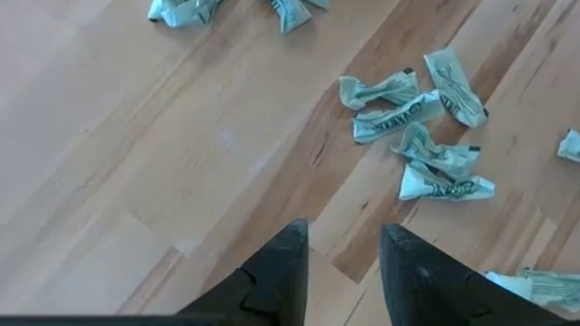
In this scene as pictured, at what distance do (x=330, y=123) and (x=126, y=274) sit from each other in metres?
0.147

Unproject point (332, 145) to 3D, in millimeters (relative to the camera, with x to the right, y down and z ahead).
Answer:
(27, -11, 240)

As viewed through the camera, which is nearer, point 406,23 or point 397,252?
point 397,252

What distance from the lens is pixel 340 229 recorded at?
23.2 cm

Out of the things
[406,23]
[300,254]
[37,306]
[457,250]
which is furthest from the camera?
[406,23]

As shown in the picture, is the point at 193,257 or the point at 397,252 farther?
the point at 193,257

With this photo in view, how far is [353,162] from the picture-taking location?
23.9cm

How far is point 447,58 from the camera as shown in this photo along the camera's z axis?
255mm

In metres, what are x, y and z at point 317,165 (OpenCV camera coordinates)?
(0.017, 0.002, 0.237)

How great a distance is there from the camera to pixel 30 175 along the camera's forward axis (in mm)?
221

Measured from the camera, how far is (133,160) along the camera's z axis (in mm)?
228

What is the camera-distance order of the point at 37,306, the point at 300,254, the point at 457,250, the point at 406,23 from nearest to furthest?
the point at 300,254
the point at 37,306
the point at 457,250
the point at 406,23

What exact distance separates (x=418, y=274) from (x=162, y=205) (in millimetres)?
180

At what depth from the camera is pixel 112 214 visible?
222 mm

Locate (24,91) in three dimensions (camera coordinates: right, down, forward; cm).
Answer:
(-15.0, -4.1, 22.8)

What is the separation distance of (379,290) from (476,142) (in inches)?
4.62

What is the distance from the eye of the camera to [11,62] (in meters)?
0.230

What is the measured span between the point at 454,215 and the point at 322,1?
0.535 ft

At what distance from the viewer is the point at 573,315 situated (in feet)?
0.774

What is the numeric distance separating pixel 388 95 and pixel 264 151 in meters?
0.084

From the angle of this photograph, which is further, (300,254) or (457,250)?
(457,250)

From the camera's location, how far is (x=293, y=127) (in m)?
0.239
